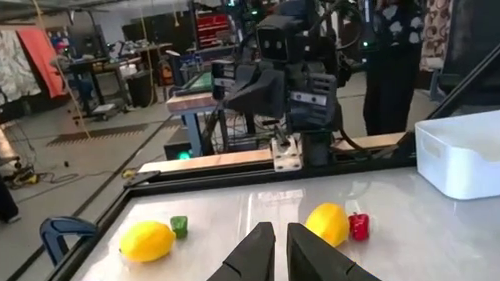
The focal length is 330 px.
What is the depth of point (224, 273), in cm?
6.9
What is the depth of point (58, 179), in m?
3.229
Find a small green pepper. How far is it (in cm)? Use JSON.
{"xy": [178, 220], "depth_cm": 47.4}
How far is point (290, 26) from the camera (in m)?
0.394
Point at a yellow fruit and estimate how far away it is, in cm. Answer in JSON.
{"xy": [147, 240], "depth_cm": 41.5}
